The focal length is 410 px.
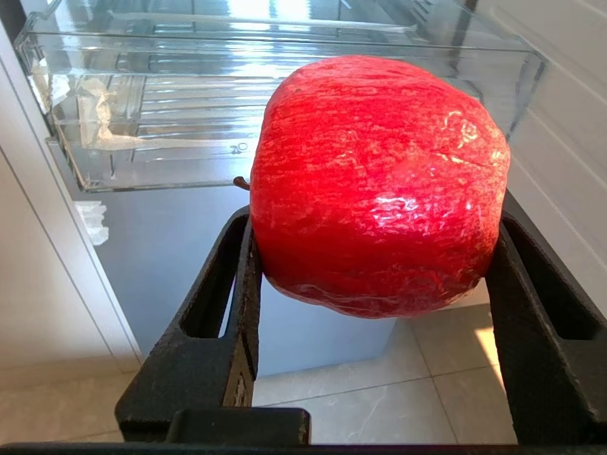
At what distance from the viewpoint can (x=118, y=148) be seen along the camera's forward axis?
384 millimetres

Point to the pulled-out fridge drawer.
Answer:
(203, 103)

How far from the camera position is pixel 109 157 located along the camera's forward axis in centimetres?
39.2

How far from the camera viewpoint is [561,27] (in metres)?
0.349

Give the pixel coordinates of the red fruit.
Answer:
(378,184)

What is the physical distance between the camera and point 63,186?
697mm

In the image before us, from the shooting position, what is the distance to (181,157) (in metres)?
0.401

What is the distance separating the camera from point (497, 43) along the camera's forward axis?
0.411m

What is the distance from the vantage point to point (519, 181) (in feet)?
1.436

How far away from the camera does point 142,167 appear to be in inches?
15.92
